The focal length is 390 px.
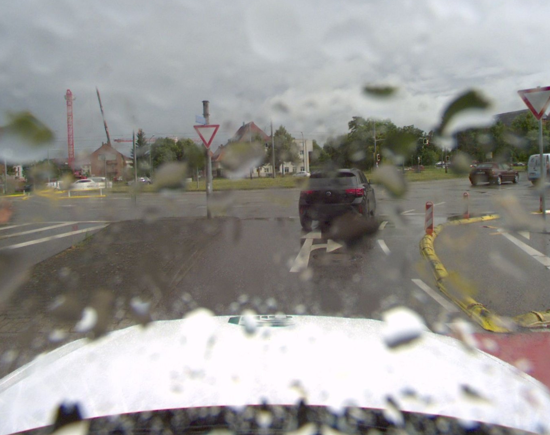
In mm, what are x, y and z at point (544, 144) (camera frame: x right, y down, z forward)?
(40290, -10916, 60244)

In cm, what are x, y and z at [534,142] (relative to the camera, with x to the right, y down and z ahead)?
(3927, -1145, 6107)

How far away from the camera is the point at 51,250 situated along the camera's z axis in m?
8.67

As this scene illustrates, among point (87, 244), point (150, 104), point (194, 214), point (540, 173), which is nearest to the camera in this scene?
point (87, 244)

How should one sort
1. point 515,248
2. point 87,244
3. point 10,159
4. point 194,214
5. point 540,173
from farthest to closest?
1. point 10,159
2. point 540,173
3. point 194,214
4. point 87,244
5. point 515,248

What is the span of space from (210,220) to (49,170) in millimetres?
64187

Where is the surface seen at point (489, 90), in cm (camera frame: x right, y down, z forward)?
(501, -296, 920)

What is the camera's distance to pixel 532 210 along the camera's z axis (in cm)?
1213

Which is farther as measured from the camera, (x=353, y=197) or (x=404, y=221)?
(x=353, y=197)

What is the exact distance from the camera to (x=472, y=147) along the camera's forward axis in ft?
32.0

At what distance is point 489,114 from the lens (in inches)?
370

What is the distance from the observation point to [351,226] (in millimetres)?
9633

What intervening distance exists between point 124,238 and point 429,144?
69942mm

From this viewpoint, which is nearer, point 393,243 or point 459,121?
point 393,243

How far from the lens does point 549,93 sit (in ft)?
28.6

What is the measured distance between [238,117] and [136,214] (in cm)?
460

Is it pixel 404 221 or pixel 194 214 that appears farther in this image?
pixel 194 214

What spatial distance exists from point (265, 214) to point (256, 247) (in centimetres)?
209

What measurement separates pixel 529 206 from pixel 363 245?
4090mm

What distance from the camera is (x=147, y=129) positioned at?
11.6 metres

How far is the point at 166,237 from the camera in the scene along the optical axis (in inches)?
346

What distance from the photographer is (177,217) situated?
1289cm

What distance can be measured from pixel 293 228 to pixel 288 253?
2.03 feet
